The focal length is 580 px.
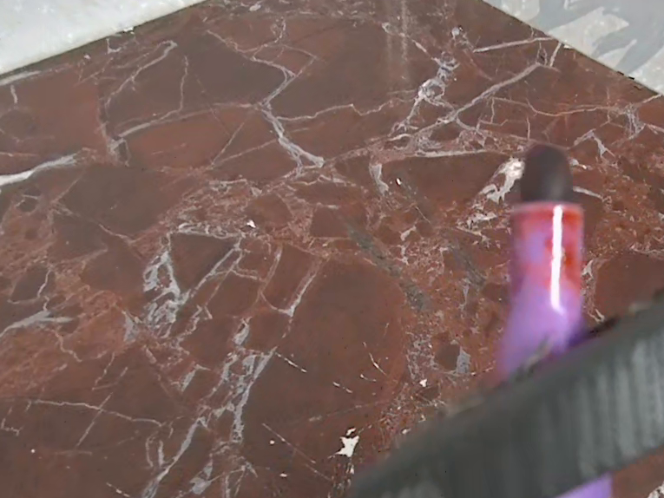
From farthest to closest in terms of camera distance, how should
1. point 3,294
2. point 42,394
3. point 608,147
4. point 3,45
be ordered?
point 3,45
point 608,147
point 3,294
point 42,394

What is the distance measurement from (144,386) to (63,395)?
0.037m

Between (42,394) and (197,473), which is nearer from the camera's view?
(197,473)

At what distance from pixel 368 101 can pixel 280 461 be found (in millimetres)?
291

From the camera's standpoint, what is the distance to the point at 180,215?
425mm

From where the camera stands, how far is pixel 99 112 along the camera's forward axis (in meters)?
0.503

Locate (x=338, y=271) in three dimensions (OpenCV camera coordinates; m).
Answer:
(0.007, 0.014, 0.378)

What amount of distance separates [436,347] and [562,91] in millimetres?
279

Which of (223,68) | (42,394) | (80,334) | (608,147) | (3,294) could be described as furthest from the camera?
(223,68)

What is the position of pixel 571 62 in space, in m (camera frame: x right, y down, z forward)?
(0.217, -0.160, 0.522)

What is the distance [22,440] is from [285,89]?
29.8 centimetres

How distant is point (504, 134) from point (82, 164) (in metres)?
0.292

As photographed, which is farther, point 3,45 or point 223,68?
point 3,45

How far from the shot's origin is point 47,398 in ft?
1.117

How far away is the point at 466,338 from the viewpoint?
1.090 feet

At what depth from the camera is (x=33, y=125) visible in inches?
19.62

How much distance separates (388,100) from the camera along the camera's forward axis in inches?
19.56

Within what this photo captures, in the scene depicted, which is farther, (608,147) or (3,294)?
(608,147)

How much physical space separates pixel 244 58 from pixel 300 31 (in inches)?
2.35

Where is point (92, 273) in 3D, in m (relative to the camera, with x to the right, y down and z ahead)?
(-0.130, 0.018, 0.397)

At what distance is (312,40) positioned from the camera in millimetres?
560

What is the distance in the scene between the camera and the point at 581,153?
1.432 ft

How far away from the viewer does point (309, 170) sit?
1.458 ft
